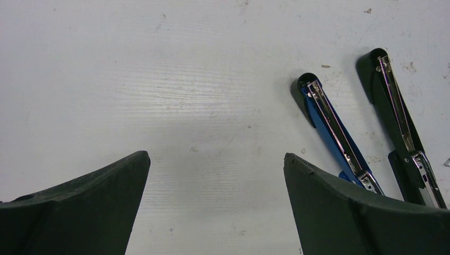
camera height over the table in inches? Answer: 10.6
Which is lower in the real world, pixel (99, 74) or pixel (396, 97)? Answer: pixel (99, 74)
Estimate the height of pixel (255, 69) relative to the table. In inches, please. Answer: 0.0
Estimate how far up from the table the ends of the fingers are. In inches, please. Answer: 4.8
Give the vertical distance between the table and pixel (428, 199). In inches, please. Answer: 1.0
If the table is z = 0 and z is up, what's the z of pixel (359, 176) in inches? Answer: 1.1
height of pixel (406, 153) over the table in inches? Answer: 1.0
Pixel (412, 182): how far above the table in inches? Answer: 0.7
